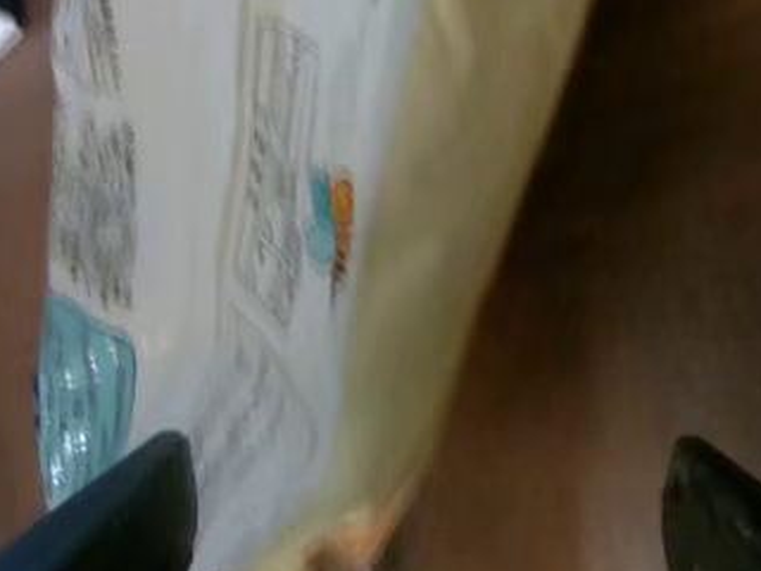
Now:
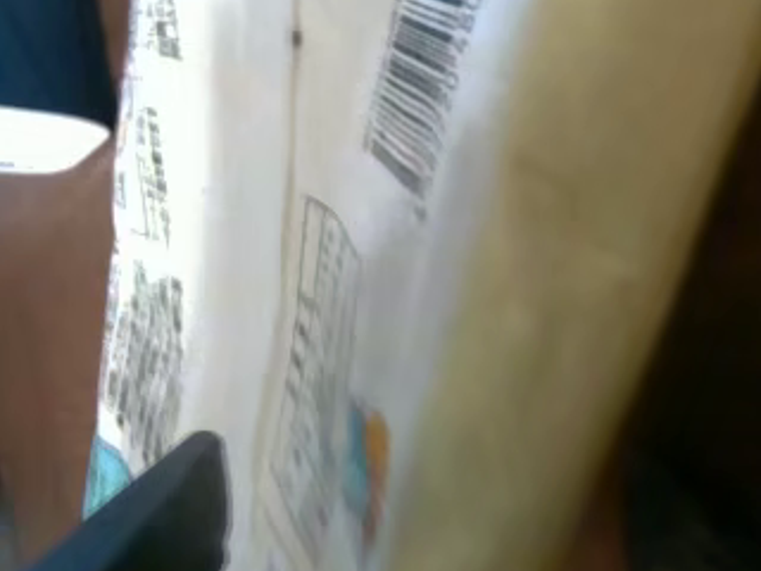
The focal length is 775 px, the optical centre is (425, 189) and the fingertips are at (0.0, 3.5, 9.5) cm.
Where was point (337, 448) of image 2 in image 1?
[300, 222]
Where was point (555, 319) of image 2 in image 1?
[488, 55]
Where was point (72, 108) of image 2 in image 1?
out of view
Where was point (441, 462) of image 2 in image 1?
[400, 189]
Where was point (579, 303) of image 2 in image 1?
[507, 42]
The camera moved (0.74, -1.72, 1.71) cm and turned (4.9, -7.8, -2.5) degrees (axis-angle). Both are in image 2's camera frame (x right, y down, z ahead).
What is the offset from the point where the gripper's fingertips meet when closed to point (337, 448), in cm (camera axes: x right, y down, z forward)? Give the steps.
Same point in image 1: (300, 222)
Lens distortion: small
With the camera's turn undone = (300, 222) rotated by (-4.9, 7.8, 2.5) degrees = (403, 285)
Disparity in y = 285 - 448 = -163 px
Pixels from centre = 285 - 189 = 96 px
Depth = (focal length * move down - pixels from centre * move ahead) / disparity = (775 * (-1.72) - 96 * 1.71) / (-163) = (-1333 - 164.16) / (-163) = -1497.16 / (-163) = 9.2 cm
Right of the camera = (x - centre x) * depth / focal length = (337 - 425) * 9.2 / 775 = -1.0 cm
Down from the camera = (y - centre y) * depth / focal length = (448 - 189) * 9.2 / 775 = 3.1 cm
Offset = (right, down, depth) - fingertips = (-1.0, 3.1, 9.2) - (0.0, 3.5, 9.5) = (-1.0, -0.4, -0.3) cm
Between the fingers? yes
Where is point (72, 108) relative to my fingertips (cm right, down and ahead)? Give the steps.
Same point in image 1: out of view, so can't triangulate
Depth by eye ≈ 23.5 cm
Right of the camera = (x - centre x) * depth / focal length = (72 - 425) * 23.5 / 775 = -10.7 cm
Down from the camera = (y - centre y) * depth / focal length = (108 - 189) * 23.5 / 775 = -2.5 cm
Offset = (right, down, depth) - fingertips = (-10.7, -2.5, 23.5) - (0.0, 3.5, 9.5) = (-10.7, -6.0, 14.0) cm
Between the fingers? no
